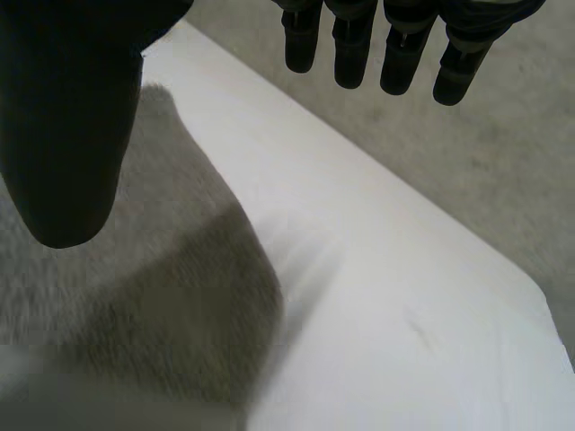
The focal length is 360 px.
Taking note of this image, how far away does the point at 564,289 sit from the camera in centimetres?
65.1

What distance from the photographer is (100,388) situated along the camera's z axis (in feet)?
0.640

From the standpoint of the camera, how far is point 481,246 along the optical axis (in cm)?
65.2

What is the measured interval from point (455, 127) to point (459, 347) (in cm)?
41.1

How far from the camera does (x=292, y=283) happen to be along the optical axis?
32.5 centimetres

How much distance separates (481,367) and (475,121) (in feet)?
1.395

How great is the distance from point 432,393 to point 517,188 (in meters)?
0.472

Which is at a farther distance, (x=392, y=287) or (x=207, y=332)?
(x=392, y=287)

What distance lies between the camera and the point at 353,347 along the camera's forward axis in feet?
0.999

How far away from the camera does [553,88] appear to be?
0.553m

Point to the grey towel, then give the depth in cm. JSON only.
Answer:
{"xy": [152, 296], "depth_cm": 24.9}

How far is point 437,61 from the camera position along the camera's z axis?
0.607 metres

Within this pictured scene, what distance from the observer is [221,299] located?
10.83 inches

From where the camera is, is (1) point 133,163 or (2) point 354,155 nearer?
(1) point 133,163

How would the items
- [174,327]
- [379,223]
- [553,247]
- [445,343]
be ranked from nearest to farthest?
[174,327] < [445,343] < [379,223] < [553,247]

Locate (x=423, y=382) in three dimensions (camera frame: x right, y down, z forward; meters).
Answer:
(0.124, 0.151, 0.312)

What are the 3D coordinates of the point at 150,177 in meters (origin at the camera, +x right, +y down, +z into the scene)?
(-0.128, -0.034, 0.338)

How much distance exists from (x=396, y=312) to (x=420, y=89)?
1.446 feet
